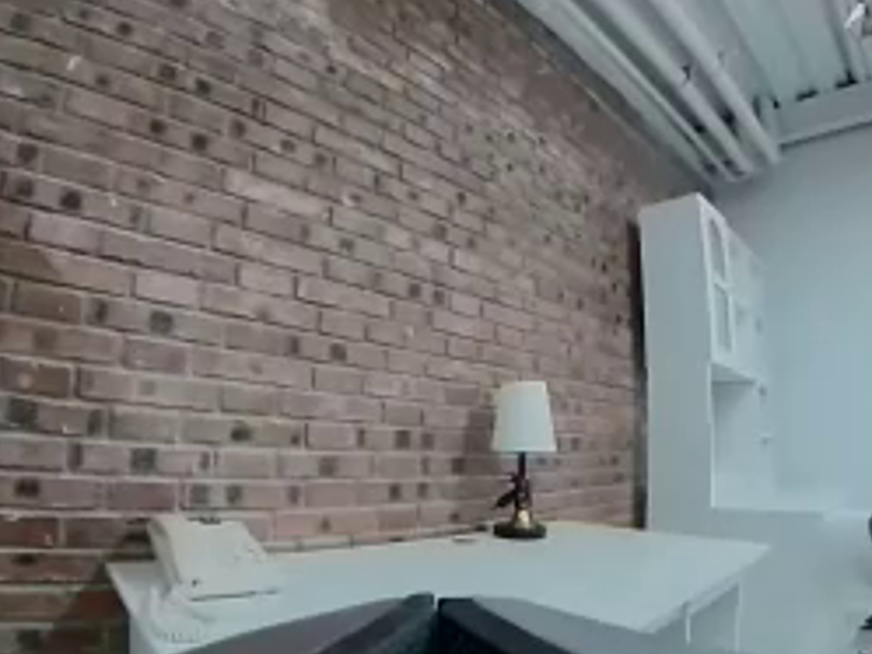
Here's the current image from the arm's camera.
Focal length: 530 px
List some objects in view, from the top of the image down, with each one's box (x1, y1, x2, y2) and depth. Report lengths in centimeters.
white cabinet: [697, 199, 763, 385], 202.8 cm
table lamp: [494, 381, 557, 542], 124.1 cm

